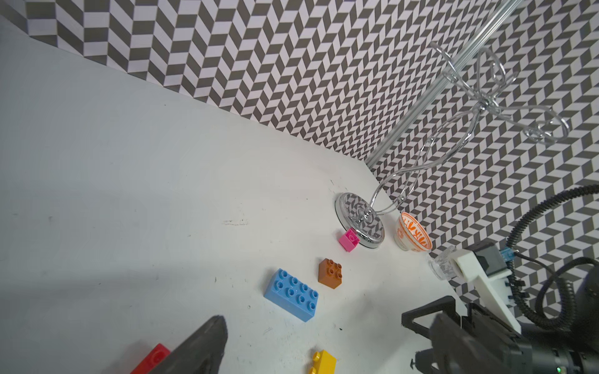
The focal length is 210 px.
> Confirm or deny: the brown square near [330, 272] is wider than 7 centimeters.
no
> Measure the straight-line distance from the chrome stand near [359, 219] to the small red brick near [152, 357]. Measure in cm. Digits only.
40.3
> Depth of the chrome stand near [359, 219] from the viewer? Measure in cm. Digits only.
48.6
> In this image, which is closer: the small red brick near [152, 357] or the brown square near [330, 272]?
small red brick
